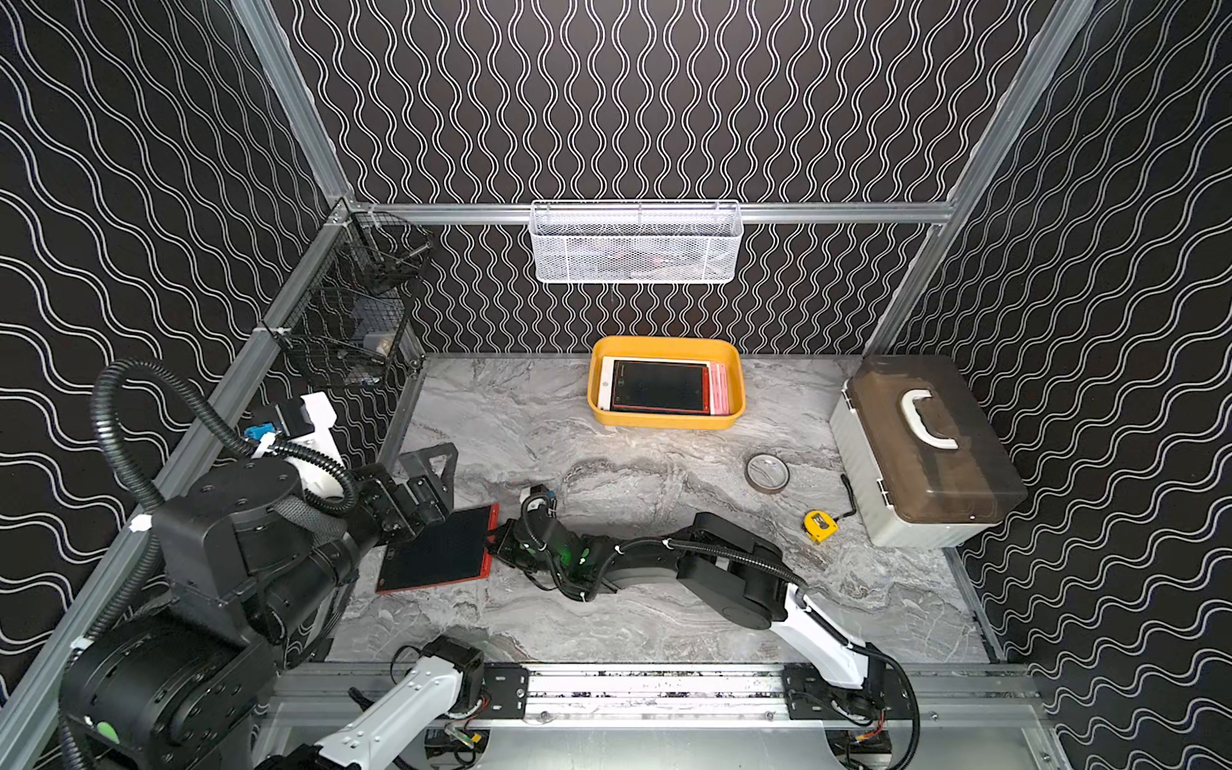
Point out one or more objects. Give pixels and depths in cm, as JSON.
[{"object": "white writing tablet", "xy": [607, 364], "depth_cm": 118.0}, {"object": "yellow plastic storage tray", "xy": [728, 352], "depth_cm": 115.2}, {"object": "pink writing tablet", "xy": [720, 394], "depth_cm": 112.5}, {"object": "yellow tape measure", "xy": [821, 528], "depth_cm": 91.5}]
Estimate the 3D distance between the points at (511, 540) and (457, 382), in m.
0.574
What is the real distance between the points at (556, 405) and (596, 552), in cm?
48.6
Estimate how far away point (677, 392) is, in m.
1.130
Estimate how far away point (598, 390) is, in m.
1.126
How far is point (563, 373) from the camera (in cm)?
119.9
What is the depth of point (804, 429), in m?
1.089
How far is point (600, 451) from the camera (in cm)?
105.1
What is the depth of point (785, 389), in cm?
116.7
